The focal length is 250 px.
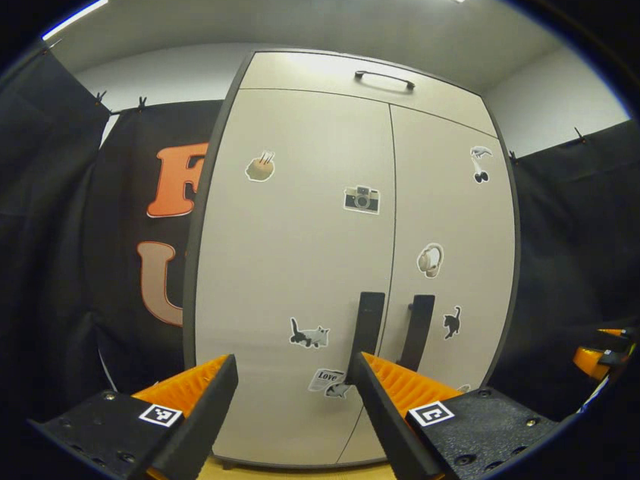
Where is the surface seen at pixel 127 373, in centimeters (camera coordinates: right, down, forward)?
(-74.4, 61.0, 58.6)

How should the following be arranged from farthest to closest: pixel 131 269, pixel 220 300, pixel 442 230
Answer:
1. pixel 131 269
2. pixel 442 230
3. pixel 220 300

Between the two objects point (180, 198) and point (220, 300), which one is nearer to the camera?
point (220, 300)

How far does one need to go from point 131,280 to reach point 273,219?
2.343 ft

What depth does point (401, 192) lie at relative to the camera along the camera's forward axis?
0.315m

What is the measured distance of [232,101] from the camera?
314mm

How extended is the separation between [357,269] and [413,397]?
21.2cm

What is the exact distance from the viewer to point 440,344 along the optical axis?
0.290 meters

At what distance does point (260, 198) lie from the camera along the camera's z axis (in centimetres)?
29.4

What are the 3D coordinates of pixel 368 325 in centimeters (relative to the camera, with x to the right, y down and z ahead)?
(5.6, 10.8, 25.3)

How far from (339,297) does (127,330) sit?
0.851 metres

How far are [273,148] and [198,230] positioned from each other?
16.0cm

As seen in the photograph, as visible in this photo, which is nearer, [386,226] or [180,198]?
[386,226]

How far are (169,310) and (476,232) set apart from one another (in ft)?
2.837

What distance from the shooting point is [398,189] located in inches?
12.40

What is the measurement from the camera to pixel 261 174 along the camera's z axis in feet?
0.981

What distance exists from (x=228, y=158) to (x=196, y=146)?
0.584 m

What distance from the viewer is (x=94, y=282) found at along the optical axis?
1.884 feet

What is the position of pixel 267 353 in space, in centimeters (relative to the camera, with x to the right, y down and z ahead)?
(-6.3, 16.2, 26.8)

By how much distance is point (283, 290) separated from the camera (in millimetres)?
281

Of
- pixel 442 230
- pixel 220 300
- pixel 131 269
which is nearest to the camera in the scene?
pixel 220 300

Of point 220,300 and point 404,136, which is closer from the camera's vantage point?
point 220,300

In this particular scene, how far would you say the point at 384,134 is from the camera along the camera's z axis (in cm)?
32.8
